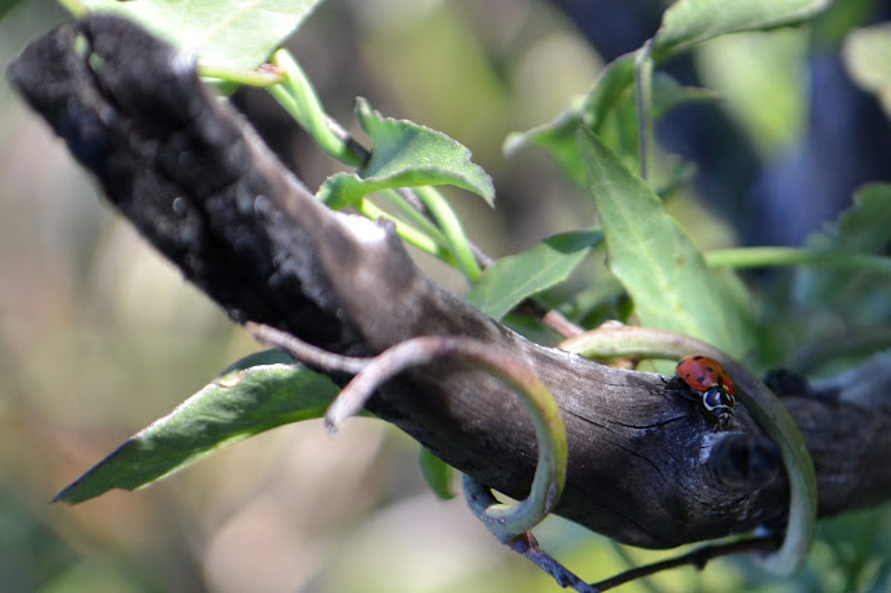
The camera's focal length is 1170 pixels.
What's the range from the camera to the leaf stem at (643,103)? about 105 millimetres
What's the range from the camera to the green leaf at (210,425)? about 90 millimetres
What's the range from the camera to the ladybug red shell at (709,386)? about 88 millimetres
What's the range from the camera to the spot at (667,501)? about 87 millimetres
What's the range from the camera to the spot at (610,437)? about 83 millimetres
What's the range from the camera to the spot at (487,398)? about 76 millimetres
